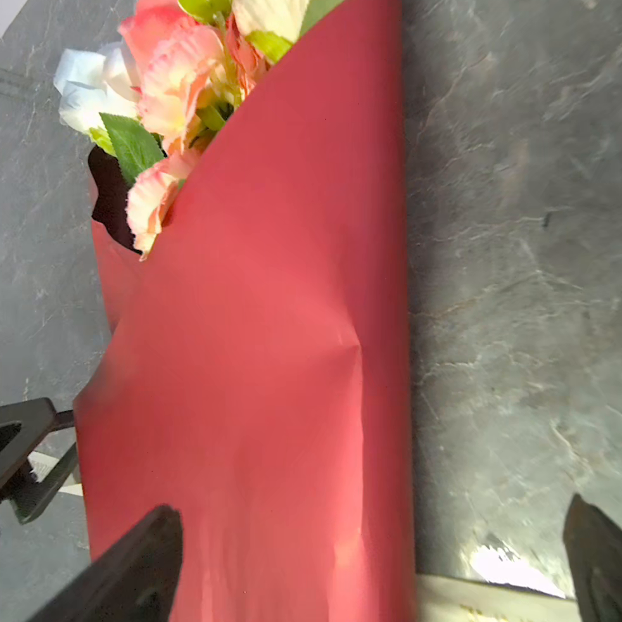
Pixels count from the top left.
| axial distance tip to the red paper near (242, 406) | 9 centimetres |
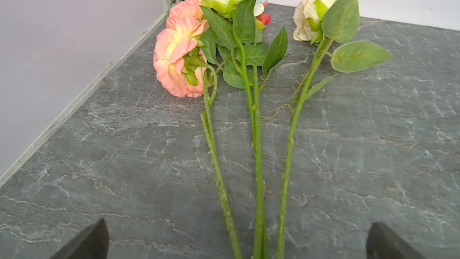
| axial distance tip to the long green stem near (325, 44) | 22 centimetres |
